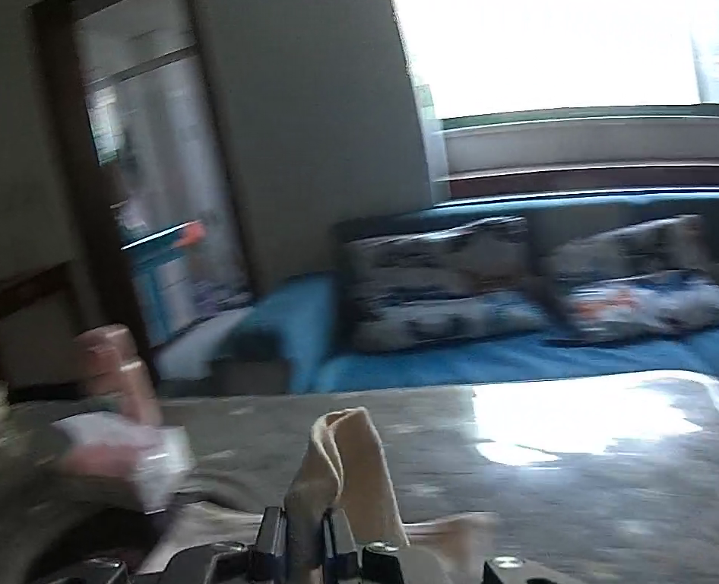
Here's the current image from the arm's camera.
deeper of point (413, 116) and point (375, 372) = point (413, 116)
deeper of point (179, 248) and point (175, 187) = point (175, 187)
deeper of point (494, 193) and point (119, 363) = point (494, 193)
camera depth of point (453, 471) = 0.50 m
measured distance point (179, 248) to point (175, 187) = 0.86 m
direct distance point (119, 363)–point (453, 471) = 0.42 m
